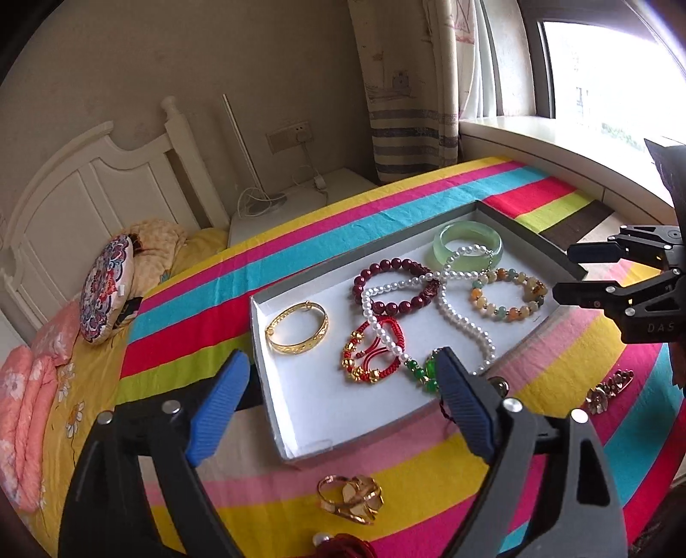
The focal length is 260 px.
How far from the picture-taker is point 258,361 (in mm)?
192

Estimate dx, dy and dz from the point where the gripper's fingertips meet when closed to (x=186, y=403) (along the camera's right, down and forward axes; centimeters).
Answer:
(-5.1, 0.5, -6.1)

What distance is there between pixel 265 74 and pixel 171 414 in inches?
42.35

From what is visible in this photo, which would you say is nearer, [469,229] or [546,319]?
[546,319]

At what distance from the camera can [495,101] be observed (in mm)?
542

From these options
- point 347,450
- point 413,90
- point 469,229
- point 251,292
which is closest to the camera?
point 347,450

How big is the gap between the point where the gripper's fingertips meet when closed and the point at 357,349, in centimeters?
8.7

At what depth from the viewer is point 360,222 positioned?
374 millimetres

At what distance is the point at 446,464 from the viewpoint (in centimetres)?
13.2

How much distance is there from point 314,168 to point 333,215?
2.282 ft

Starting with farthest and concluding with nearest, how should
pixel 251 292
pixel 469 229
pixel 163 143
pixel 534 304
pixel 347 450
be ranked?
pixel 163 143
pixel 251 292
pixel 469 229
pixel 534 304
pixel 347 450

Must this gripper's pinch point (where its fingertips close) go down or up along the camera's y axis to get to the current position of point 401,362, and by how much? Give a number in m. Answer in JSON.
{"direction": "down", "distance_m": 0.025}

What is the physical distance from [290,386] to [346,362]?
5.1cm

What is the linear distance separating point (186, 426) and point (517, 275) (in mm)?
274

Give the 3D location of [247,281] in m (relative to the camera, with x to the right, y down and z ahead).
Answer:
(-0.124, -0.001, 0.333)

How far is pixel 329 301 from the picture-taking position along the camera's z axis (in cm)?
26.5

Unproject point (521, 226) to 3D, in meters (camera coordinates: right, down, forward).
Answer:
(0.196, -0.061, 0.237)

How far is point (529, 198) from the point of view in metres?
0.33

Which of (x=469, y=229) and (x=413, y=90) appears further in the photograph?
(x=413, y=90)

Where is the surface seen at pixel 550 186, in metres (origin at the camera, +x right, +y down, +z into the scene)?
(0.374, -0.173, 0.342)

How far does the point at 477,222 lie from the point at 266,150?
0.89m

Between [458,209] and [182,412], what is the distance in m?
0.32

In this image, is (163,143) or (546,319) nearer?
(546,319)

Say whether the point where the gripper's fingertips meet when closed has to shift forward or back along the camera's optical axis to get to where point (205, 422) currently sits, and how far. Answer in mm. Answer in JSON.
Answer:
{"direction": "back", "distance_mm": 64}

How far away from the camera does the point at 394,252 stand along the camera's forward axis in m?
0.28

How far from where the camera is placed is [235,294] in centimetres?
32.0

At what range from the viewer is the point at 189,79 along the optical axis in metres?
0.63
